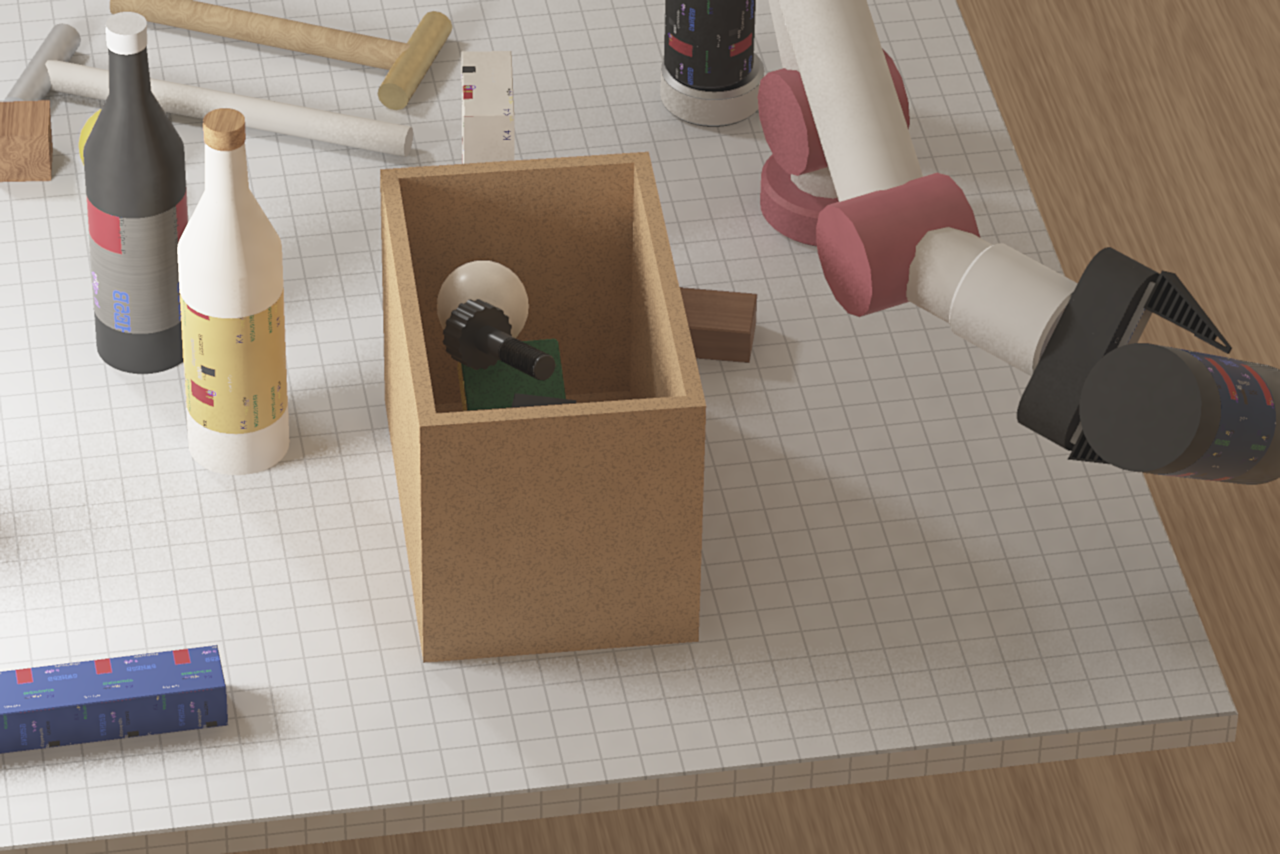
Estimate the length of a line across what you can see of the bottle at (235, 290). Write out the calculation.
Actual size: about 7.5 cm
Endpoints: (180, 294), (283, 288)
Size in the image = sqrt((283 - 180)^2 + (294 - 288)^2) = 103 px
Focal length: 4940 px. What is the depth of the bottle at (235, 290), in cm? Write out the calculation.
Depth = focal length * actual size / size in the image = 4940 * 7.5 / 103 = 359.7 cm
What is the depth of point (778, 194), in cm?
393.4
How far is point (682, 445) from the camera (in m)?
3.454
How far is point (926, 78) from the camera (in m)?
4.120
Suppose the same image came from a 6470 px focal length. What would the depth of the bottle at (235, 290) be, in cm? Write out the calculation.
Depth = focal length * actual size / size in the image = 6470 * 7.5 / 103 = 471.1 cm
